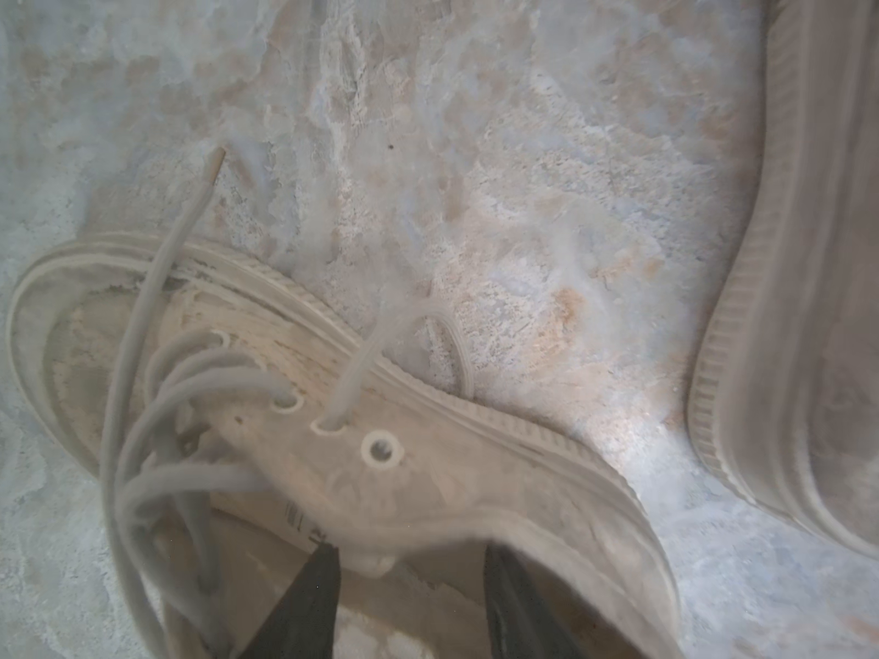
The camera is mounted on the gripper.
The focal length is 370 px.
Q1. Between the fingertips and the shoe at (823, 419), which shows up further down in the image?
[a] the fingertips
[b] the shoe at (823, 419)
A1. a

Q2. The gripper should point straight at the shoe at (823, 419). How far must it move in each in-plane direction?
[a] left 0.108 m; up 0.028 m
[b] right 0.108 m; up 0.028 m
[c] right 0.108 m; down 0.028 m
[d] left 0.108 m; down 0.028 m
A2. b

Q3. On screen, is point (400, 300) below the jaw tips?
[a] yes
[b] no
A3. b

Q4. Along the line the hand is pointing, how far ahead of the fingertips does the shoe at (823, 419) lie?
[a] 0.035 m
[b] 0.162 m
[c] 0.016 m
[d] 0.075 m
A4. c

